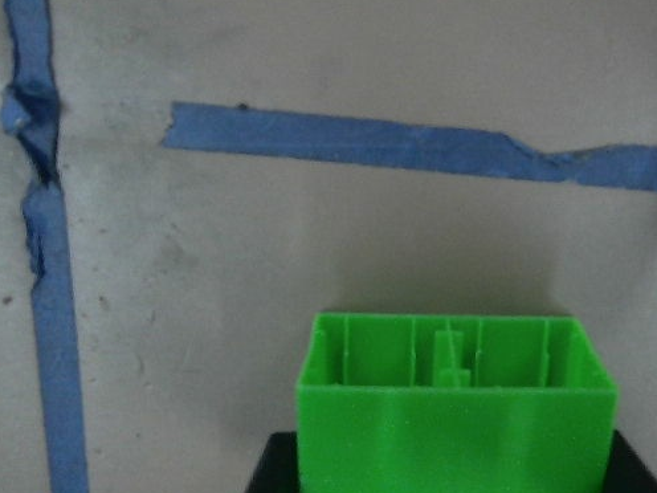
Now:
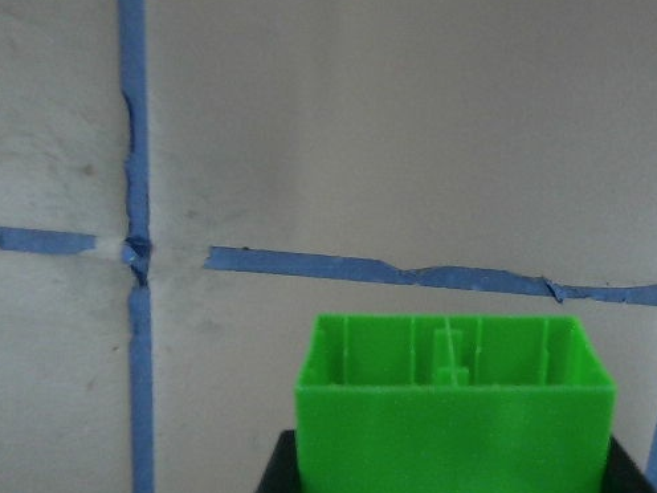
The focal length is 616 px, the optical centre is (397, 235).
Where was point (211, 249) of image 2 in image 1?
[175, 109]
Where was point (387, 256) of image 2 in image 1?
[515, 125]
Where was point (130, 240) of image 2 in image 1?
[16, 86]
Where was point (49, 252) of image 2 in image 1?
out of view
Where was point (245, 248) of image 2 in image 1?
[243, 107]
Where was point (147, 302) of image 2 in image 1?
[60, 214]
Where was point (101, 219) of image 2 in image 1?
out of view
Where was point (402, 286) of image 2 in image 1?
[538, 186]
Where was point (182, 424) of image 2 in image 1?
[134, 433]
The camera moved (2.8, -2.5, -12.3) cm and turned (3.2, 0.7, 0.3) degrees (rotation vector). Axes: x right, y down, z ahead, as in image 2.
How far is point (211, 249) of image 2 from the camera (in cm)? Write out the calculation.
In image 1: (175, 109)
Lens distortion: small
Without the rotation = (175, 109) rotated by (-3.2, -0.7, -0.3) degrees = (168, 145)
Shift in y = 145 - 249 = -104 px
Pixels from centre = 145 - 235 = -90 px
Depth = (focal length * move down - pixels from centre * move ahead) / shift = (616 * (-2.5) - (-90) * (-12.3)) / (-104) = (-1540 - 1107) / (-104) = -2647 / (-104) = 25.5 cm
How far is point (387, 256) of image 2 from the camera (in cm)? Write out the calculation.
In image 1: (515, 125)
Lens distortion: small
Without the rotation = (515, 125) rotated by (-3.2, -0.7, -0.3) degrees = (506, 160)
Shift in x = 506 - 387 = 119 px
Pixels from centre = 506 - 397 = 109 px
Depth = (focal length * move right - pixels from centre * move ahead) / shift = (616 * 2.8 - 109 * (-12.3)) / 119 = (1724.8 - (-1340.7)) / 119 = 3065.5 / 119 = 25.8 cm
